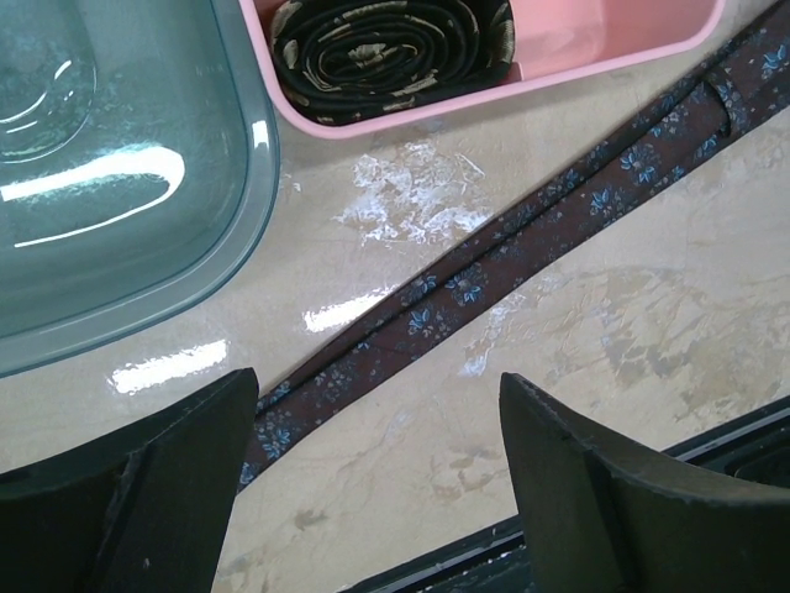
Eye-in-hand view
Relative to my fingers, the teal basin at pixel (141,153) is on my left.
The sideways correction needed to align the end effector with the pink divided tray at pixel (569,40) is 4.6 inches to the right.
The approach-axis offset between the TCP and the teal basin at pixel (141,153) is 6.1 inches.
